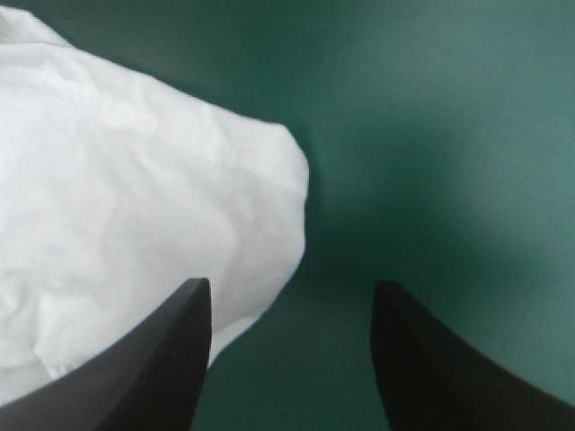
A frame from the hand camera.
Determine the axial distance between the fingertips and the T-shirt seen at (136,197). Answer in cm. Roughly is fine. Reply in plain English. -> To be level with the T-shirt seen at (136,197), the gripper must still advance 5 centimetres.
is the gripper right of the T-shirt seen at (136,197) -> Yes.
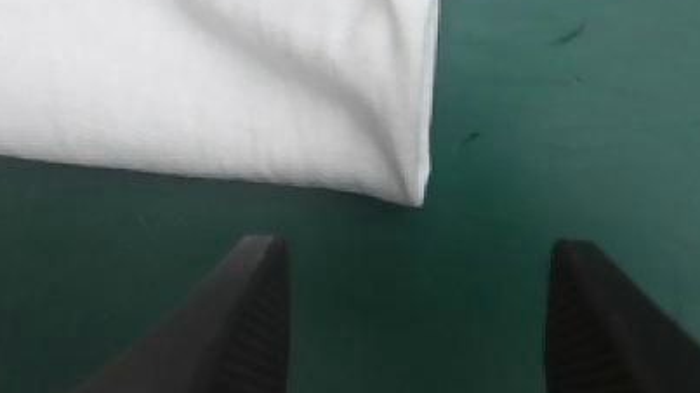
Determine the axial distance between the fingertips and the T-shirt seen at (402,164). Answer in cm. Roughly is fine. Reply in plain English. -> To be level with the T-shirt seen at (402,164), the gripper must still advance 6 centimetres.
